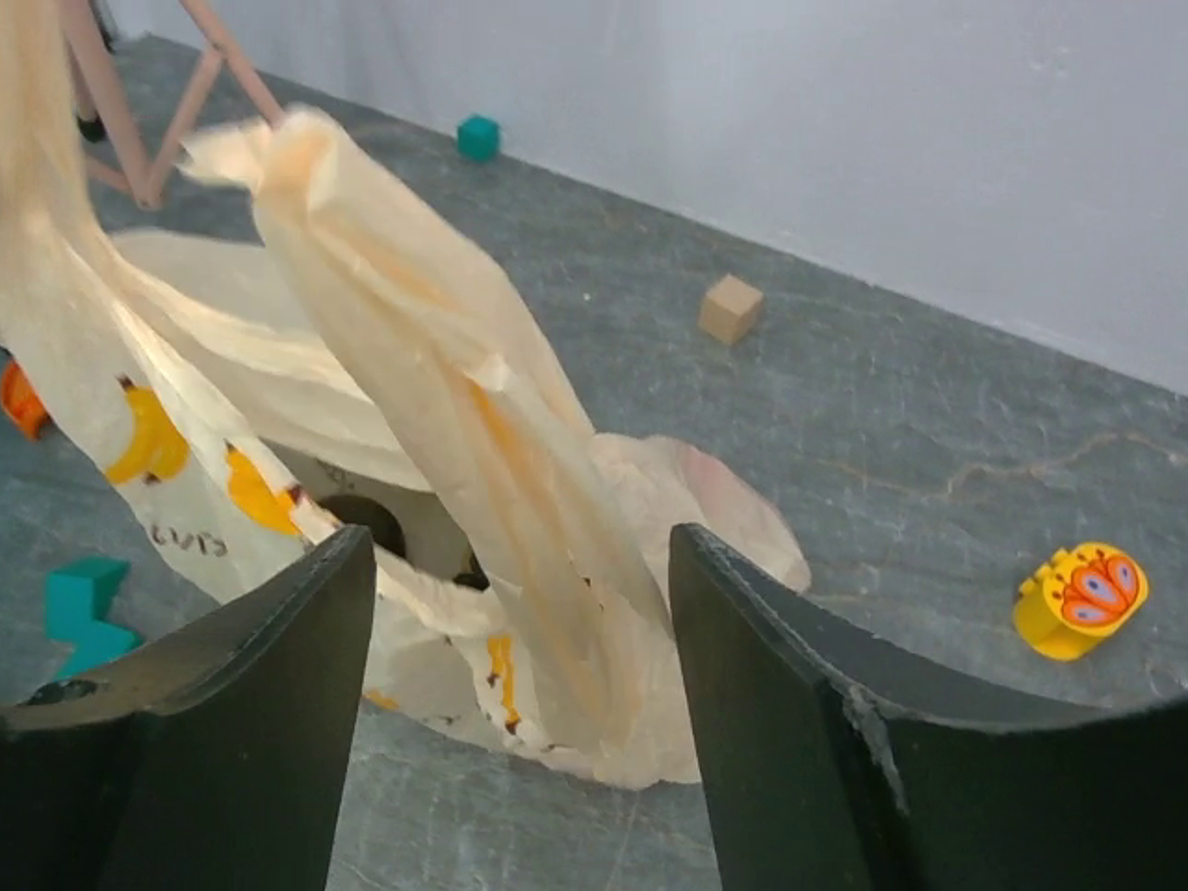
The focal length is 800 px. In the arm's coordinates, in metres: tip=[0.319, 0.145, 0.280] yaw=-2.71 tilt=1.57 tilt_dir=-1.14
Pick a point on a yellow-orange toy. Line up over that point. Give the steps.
Yellow-orange toy: at (1079, 598)
Where the gripper would land: (509, 865)
Offset right in the image ~ 0.289 m
Offset up in the image ~ 0.117 m
Image right, in the arm's axes = (cos(yaw), sin(yaw)) = (cos(-2.71), sin(-2.71)) = (-0.908, -0.418)
Image up, in the arm's axes = (-sin(yaw), cos(yaw)) = (0.418, -0.908)
Move = offset right * image right + offset up * image up = 0.289 * (-0.908, -0.418) + 0.117 * (0.418, -0.908) = (-0.214, -0.227) m
New position = tip + move = (0.319, 0.145) + (-0.214, -0.227) = (0.105, -0.082) m
Distance to move = sqrt((-0.214)**2 + (-0.227)**2) = 0.312 m
Lined up already (within 0.02 m)? 0.312 >= 0.02, so no
